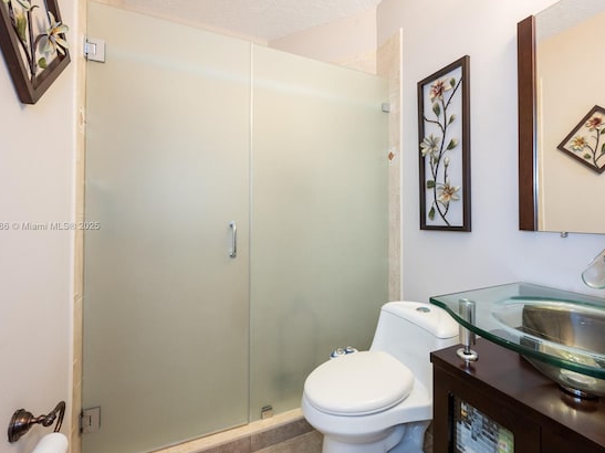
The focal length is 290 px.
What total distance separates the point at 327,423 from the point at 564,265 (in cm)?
102

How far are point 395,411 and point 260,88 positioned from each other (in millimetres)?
1626

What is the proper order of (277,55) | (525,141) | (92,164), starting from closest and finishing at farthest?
1. (525,141)
2. (92,164)
3. (277,55)

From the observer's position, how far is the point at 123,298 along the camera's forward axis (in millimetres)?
1344

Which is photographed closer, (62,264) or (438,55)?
(62,264)

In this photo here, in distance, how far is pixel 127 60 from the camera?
4.39 ft

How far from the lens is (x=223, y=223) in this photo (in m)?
1.50

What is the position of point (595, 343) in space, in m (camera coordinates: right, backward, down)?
(0.85, -0.81, 0.34)

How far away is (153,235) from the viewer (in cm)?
139

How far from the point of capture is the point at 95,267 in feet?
4.27

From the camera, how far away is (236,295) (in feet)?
5.02

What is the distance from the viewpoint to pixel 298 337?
66.2 inches

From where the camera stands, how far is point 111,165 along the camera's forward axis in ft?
4.32

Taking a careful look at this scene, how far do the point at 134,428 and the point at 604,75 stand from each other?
2296 mm

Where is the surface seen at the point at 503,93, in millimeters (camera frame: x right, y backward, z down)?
(849, -1184, -561)

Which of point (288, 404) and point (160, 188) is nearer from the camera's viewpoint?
point (160, 188)

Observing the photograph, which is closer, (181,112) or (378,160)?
(181,112)

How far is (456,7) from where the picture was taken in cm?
138

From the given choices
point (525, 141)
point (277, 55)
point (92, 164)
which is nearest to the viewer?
point (525, 141)

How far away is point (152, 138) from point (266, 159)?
1.80 ft

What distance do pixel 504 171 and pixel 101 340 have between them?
1.91 meters

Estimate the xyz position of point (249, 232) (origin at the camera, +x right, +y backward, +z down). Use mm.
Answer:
(-281, -1552, 33)

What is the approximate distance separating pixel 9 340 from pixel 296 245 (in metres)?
1.18
